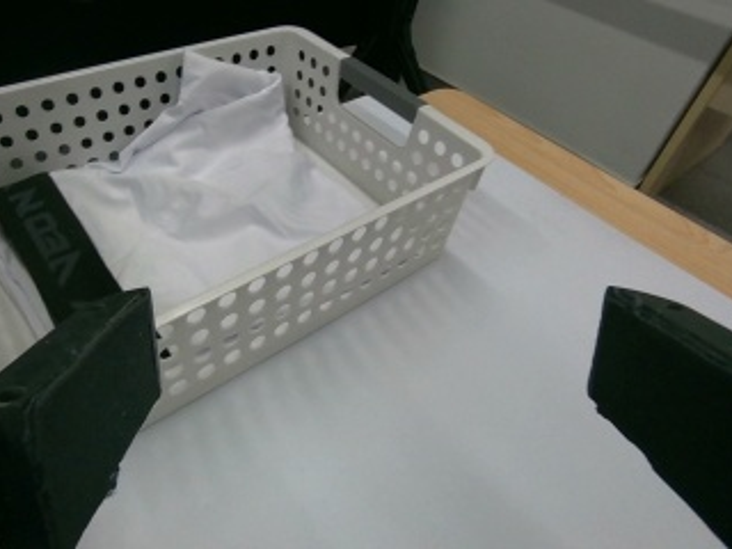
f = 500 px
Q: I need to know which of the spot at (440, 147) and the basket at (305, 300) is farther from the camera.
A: the spot at (440, 147)
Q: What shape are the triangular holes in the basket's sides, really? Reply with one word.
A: Round
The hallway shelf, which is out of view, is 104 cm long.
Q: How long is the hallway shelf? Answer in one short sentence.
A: The hallway shelf is 104 cm long.
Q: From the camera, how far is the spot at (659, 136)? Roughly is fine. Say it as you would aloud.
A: one hundred thirty centimetres
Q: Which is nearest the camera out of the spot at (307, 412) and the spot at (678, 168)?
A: the spot at (307, 412)
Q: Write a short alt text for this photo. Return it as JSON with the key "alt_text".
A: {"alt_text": "White fabric with a dark lettered band in a plastic basket, seen between two dark gripper jaws."}
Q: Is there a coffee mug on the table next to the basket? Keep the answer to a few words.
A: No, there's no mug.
